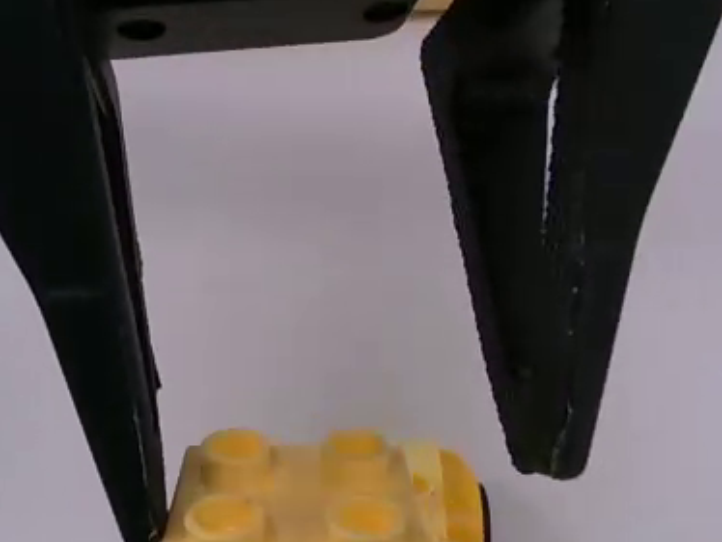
- nearer the camera? the point at column 416, row 369 or the point at column 298, row 51
Use a full sentence.
- Between the point at column 416, row 369 and the point at column 298, row 51, the lens is nearest to the point at column 416, row 369.
- Next: the point at column 367, row 521 or the point at column 253, row 352, which is closer to the camera? Use a full sentence.
- Checking the point at column 367, row 521 against the point at column 253, row 352, the one with less depth is the point at column 367, row 521.
- Can you estimate how far the point at column 416, row 369 is from the point at column 325, row 201? Use a full sentence.
- distance from the point at column 325, row 201 to the point at column 416, row 369 is roughly 3.8 in
- what depth is the point at column 566, row 137 at
Use a full sentence.
- The range from the camera to the point at column 566, row 137 is 3.5 in.
- Could you figure out which of the point at column 325, row 201 and the point at column 564, row 128 is farther away? Use a full sentence.
- As for the point at column 325, row 201 and the point at column 564, row 128, the farther away is the point at column 325, row 201.
- I'd like to know the distance between the point at column 253, row 352 and the point at column 566, row 137. Use a full sentence.
- The real-world distance between the point at column 253, row 352 and the point at column 566, row 137 is approximately 8.4 in.
